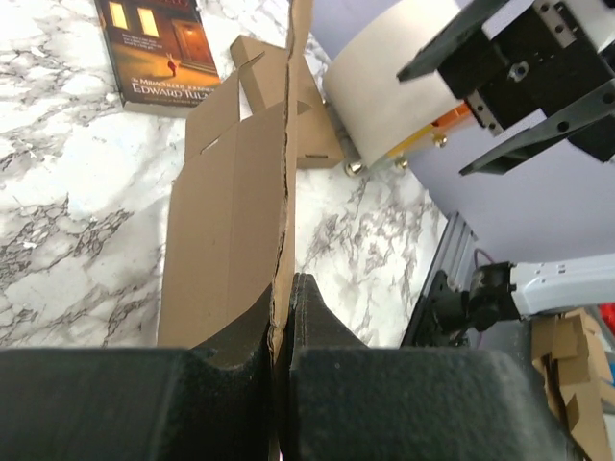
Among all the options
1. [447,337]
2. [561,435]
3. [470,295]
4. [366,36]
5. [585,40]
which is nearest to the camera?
[585,40]

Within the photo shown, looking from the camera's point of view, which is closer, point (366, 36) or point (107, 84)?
point (107, 84)

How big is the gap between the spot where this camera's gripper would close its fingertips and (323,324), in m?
0.058

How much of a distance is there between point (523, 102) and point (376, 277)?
13.24 inches

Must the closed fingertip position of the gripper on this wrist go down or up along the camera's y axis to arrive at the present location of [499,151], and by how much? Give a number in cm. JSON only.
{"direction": "up", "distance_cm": 8.4}

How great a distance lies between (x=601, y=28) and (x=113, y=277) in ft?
1.501

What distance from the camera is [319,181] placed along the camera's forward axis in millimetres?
590

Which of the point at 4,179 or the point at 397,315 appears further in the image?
the point at 397,315

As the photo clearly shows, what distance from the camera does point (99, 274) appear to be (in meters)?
0.335

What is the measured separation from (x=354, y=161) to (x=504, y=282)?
31.3 cm

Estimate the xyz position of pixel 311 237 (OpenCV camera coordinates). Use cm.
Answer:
(0.1, 0.3, 53.3)

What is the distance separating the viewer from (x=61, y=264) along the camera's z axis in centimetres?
31.7

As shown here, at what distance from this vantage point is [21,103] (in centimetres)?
34.5

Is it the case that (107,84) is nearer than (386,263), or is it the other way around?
(107,84)

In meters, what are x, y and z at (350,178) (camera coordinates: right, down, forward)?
(0.067, -0.099, 0.649)

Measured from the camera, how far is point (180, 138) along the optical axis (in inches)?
17.57

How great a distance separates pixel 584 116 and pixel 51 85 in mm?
472

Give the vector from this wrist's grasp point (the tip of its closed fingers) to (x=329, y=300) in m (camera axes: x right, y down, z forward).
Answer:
(0.032, 0.069, 0.361)

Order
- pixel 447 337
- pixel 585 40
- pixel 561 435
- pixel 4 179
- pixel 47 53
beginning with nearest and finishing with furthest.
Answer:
pixel 585 40 < pixel 4 179 < pixel 47 53 < pixel 447 337 < pixel 561 435

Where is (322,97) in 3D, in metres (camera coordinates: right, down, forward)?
(0.020, -0.249, 0.677)

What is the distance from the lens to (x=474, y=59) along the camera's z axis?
0.325m

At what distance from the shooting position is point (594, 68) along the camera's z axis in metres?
0.278

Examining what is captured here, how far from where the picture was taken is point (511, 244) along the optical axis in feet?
2.811

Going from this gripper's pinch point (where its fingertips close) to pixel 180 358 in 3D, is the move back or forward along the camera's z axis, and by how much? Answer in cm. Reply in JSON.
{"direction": "back", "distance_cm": 11.6}

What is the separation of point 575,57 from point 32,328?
0.467 m

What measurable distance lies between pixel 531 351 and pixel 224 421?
0.987 metres

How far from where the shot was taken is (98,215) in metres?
0.353
